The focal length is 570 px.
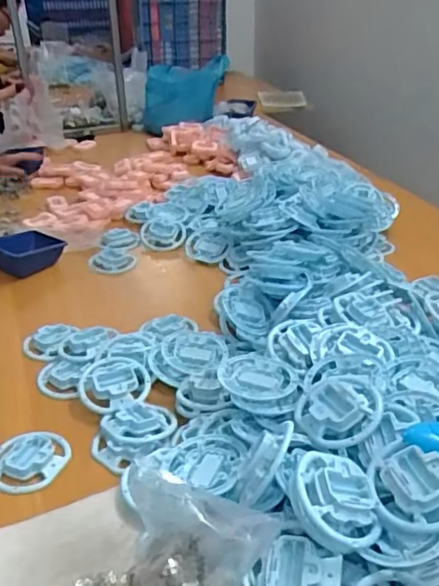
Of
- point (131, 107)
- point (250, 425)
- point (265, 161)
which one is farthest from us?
point (131, 107)

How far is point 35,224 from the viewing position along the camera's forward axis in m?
1.348

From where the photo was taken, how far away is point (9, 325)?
109.5 cm

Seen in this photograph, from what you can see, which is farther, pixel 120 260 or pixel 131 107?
pixel 131 107

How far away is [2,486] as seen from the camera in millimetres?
709

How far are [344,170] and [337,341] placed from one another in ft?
3.006

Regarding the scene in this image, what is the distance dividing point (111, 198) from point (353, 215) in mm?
628

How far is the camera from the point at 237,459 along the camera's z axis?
2.197 feet

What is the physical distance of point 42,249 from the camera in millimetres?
1149

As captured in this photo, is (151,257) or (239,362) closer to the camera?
(239,362)

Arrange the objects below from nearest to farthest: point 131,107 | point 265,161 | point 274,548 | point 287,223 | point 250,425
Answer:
1. point 274,548
2. point 250,425
3. point 287,223
4. point 265,161
5. point 131,107

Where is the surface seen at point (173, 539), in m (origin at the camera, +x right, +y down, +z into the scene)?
(-0.047, 0.248, 0.572)

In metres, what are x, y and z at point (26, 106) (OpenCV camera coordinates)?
(-0.597, -0.575, 1.787)

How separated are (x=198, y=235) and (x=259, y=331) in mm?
404

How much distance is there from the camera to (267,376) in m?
0.760

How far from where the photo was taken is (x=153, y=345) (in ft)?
2.963

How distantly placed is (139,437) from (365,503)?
318 mm

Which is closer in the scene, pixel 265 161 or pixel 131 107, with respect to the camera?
pixel 265 161

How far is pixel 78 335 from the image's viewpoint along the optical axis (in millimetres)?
928

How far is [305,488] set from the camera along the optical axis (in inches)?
22.24

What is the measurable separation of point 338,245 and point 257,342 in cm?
34.4

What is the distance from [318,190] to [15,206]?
30.23 inches

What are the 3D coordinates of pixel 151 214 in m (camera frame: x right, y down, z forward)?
(-0.162, -0.187, 1.370)
